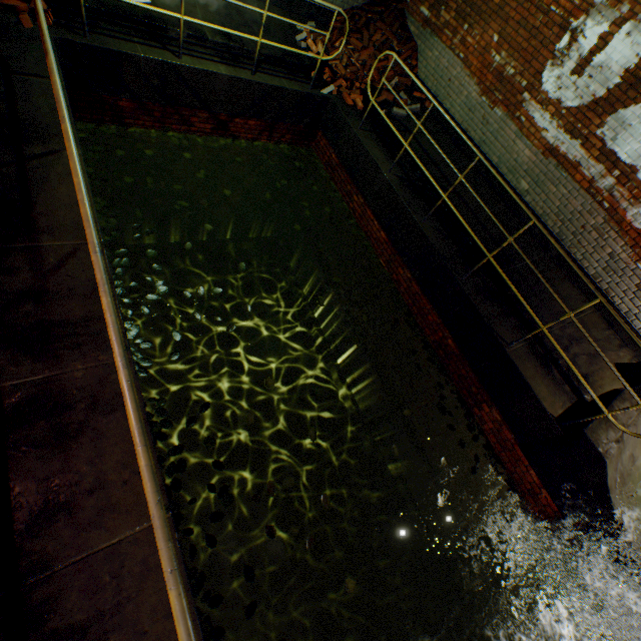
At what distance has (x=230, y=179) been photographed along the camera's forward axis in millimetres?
7539

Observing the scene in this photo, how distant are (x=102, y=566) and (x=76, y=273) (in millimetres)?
2264

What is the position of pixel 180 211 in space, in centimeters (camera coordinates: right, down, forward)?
(-337, -262, 773)

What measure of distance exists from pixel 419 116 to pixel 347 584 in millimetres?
8627

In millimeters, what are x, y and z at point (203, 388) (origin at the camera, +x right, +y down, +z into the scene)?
(-2777, 1609, 7629)

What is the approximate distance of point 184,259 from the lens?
28.5 feet

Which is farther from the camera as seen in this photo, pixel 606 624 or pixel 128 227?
pixel 128 227

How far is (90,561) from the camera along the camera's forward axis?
199 cm

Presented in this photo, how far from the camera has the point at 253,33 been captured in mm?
6406

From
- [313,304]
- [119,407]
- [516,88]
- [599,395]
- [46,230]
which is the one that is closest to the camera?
[119,407]

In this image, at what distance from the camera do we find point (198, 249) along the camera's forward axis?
349 inches

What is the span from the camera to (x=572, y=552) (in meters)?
4.59

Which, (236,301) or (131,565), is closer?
(131,565)

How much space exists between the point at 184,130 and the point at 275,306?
186 inches

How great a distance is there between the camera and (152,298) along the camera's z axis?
4.27m

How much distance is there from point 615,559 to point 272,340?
7439mm

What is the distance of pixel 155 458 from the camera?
239 centimetres

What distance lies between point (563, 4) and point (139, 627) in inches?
363

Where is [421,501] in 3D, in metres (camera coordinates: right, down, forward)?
(2.19, 3.94, 6.99)

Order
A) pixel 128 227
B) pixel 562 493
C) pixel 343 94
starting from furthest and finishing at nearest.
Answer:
pixel 128 227 → pixel 343 94 → pixel 562 493

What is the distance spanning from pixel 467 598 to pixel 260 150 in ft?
34.7

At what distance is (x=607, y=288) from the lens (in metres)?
5.45
